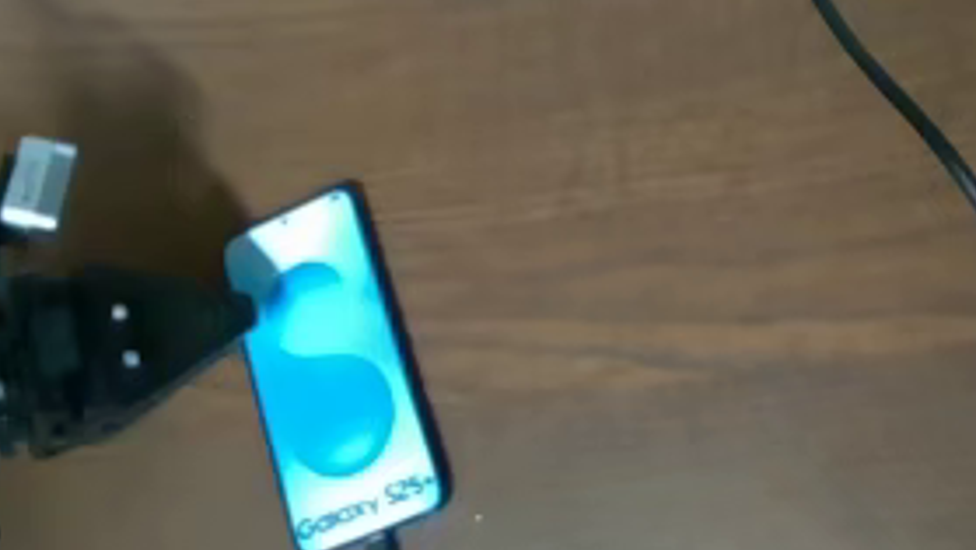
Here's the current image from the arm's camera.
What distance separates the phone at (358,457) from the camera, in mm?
507 mm.

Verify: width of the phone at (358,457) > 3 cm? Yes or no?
Yes.

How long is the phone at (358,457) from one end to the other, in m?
0.157 m.

